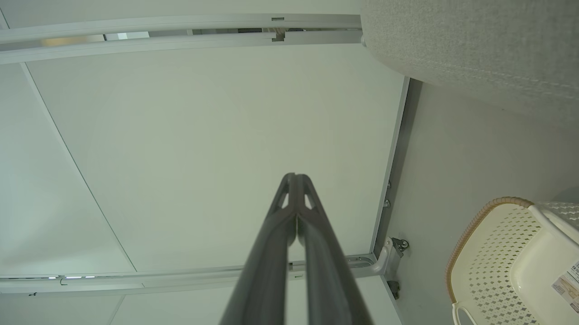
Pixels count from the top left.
Query: If I drew a straight line from point (472, 183) to point (79, 309), how long would it be (cm)? Roughly is fine. Answer in a sentence.
Result: Measured in 3D, the distance from point (472, 183) to point (79, 309) is 161 centimeters.
Query: Between point (355, 44) and point (361, 118), what's the distance (cm)? Roughly is fine. Answer in a sentence.
Result: The Euclidean distance from point (355, 44) to point (361, 118) measures 24 centimeters.
Query: How far are point (394, 279) and point (212, 35) from each other (cm)? Roughly is fine. Answer in a sentence.
Result: From point (394, 279) to point (212, 35) it is 121 centimeters.
Query: Depth estimate for point (79, 309), please. Measure in cm. Roughly is fine. Answer in a sentence.
Result: From the viewpoint of this photo, point (79, 309) is 95 centimeters away.
Query: Point (361, 118) is further than point (212, 35) by how much (cm)? Roughly is fine. Answer in a sentence.
Result: Relative to the camera, point (361, 118) is deeper than point (212, 35) by 14 centimeters.
